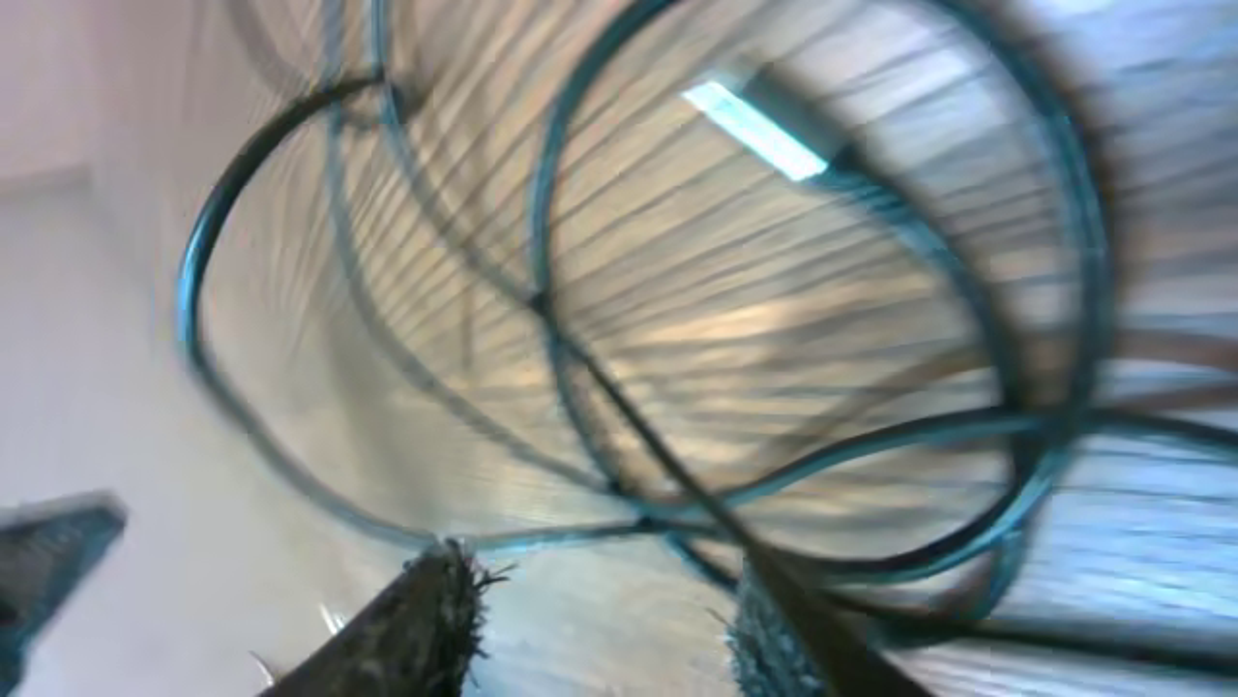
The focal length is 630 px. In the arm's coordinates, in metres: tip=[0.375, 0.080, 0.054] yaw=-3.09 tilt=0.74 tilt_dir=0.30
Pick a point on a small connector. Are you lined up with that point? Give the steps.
Small connector: at (745, 97)
Going straight down, the gripper lands at: (817, 380)
Offset right in the picture ≈ -0.021 m
Offset up in the picture ≈ 0.056 m
Picture right, in the arm's axes = (cos(yaw), sin(yaw)) = (cos(-3.09), sin(-3.09)) = (-0.999, -0.052)
Picture up, in the arm's axes = (-sin(yaw), cos(yaw)) = (0.052, -0.999)
Move = offset right × picture right + offset up × picture up = -0.021 × (-0.999, -0.052) + 0.056 × (0.052, -0.999) = (0.024, -0.055) m
Goal = tip + move = (0.375, 0.080) + (0.024, -0.055) = (0.399, 0.025) m
Distance to move = √(0.024² + (-0.055)²) = 0.060 m
Lined up (within 0.02 m)? 0.060 ≥ 0.02, so no
